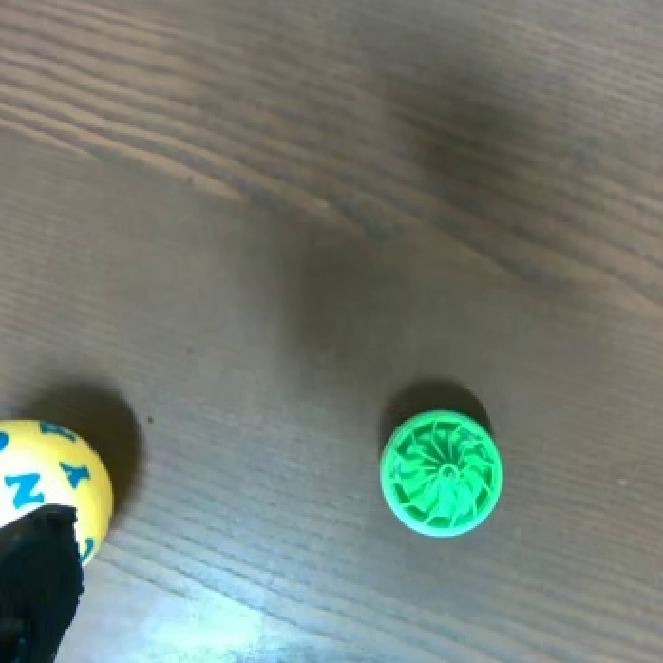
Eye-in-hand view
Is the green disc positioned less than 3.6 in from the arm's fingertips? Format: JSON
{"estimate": false}

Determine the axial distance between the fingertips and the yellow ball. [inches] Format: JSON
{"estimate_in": 4}

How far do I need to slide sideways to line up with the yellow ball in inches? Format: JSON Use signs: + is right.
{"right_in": -5}

